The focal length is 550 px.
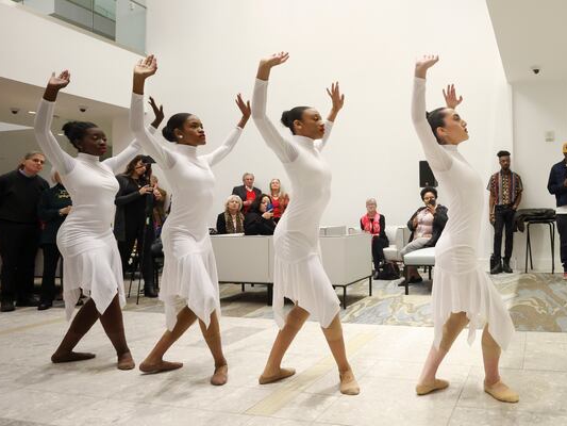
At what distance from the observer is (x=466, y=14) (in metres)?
8.57

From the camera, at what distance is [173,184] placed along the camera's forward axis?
9.86 feet

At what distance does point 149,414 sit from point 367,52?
792 cm

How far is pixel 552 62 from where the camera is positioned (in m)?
7.16

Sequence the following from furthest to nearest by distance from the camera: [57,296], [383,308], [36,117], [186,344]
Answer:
[57,296], [383,308], [186,344], [36,117]

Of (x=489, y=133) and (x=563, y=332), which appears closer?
(x=563, y=332)

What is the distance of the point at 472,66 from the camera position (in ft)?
27.9

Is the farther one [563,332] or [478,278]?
[563,332]

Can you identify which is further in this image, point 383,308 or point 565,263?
point 565,263

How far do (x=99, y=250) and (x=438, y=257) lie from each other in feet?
6.28

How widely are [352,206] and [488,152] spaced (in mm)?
2318

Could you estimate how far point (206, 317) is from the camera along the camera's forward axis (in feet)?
9.17

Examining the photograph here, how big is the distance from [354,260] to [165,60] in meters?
6.93

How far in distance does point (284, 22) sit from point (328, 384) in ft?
27.0

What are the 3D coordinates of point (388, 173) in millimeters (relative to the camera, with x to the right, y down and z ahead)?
(1733, -656, 9040)

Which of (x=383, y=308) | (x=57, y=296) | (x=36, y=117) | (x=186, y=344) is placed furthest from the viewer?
(x=57, y=296)

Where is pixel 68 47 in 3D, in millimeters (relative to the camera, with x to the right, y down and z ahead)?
(-3363, -2590, 8696)

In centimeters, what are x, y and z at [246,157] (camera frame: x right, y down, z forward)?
(-68, -102, 1011)

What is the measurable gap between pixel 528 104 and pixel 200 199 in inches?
266

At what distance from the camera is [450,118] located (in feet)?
8.51

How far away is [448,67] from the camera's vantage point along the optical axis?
8641 mm

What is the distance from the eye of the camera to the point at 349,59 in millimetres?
9340

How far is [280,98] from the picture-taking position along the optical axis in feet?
32.1
